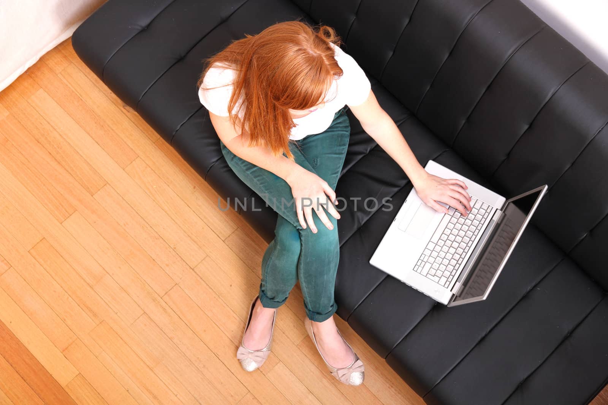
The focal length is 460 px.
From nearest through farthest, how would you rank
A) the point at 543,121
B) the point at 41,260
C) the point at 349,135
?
the point at 543,121 → the point at 349,135 → the point at 41,260

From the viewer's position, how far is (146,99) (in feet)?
4.91

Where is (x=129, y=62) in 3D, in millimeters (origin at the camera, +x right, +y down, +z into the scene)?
(-571, -461, 1506)

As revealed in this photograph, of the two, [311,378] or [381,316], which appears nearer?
[381,316]

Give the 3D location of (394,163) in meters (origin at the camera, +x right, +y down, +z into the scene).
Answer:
(0.29, -0.12, 1.46)

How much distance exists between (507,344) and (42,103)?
6.40ft

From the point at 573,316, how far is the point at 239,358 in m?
1.08

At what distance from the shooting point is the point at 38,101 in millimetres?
1920

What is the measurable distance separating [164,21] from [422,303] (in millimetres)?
1230

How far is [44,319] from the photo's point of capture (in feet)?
5.65

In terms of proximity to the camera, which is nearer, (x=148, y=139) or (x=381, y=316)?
(x=381, y=316)

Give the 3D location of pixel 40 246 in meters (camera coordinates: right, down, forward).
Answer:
(-1.02, 0.17, 1.79)

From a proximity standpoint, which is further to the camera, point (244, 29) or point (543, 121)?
point (244, 29)

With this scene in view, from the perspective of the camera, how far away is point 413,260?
4.42ft

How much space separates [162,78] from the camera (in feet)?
4.92

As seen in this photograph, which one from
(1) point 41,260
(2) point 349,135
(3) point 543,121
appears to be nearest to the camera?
(3) point 543,121

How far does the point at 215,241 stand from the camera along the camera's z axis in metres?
1.79

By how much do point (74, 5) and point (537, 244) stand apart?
6.34 feet

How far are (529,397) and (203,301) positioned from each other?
112 centimetres

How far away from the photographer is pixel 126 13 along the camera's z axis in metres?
1.53

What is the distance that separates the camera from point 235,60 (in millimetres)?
1119

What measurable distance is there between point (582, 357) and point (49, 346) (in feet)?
5.79

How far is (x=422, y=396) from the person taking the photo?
4.40 feet
